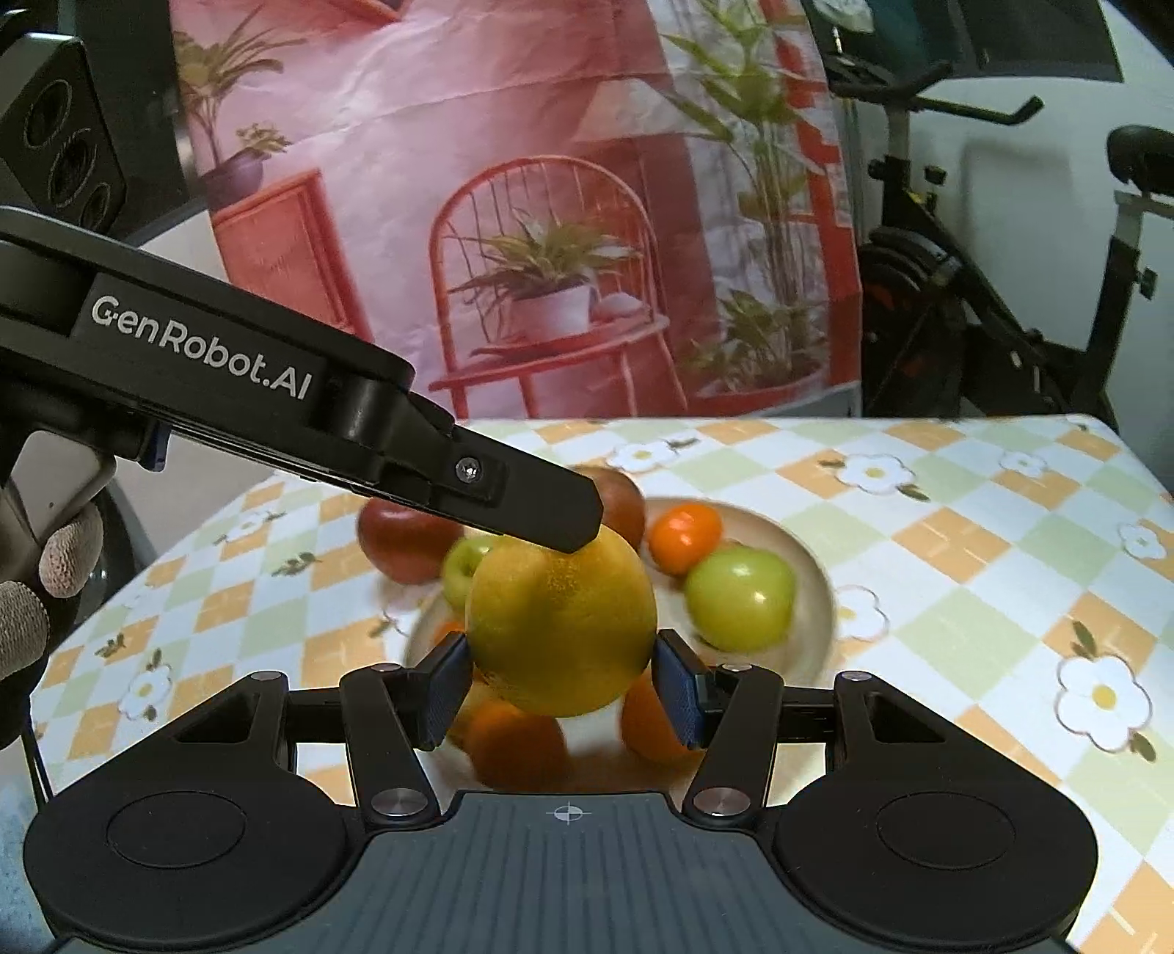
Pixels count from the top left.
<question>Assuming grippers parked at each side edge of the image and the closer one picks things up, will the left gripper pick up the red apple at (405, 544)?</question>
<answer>yes</answer>
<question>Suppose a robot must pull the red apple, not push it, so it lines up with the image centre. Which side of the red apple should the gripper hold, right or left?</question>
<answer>right</answer>
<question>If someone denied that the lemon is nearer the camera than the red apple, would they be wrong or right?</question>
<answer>wrong</answer>
